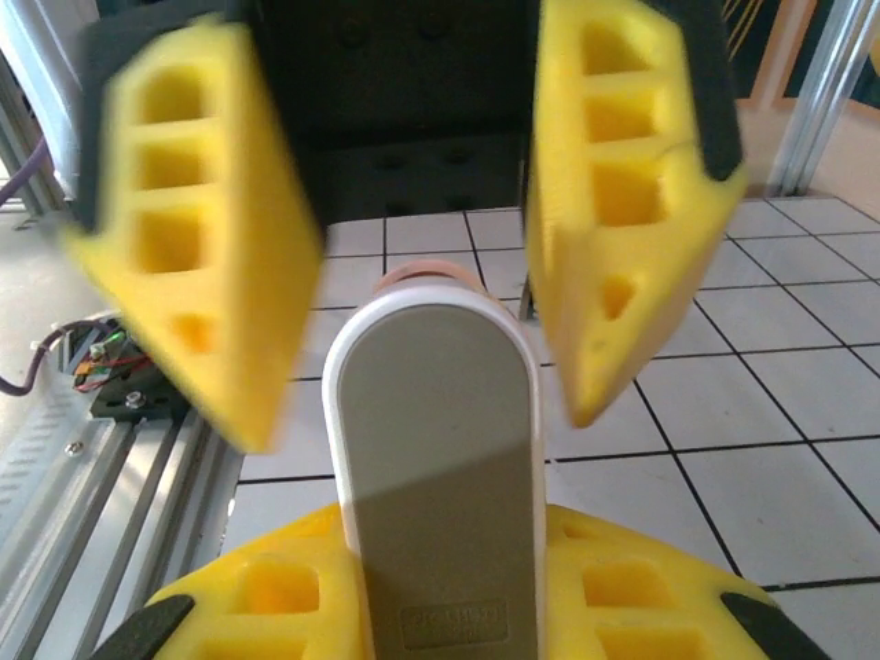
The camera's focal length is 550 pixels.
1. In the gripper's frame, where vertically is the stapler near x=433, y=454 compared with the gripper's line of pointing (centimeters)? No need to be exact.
Jog 3 centimeters up.
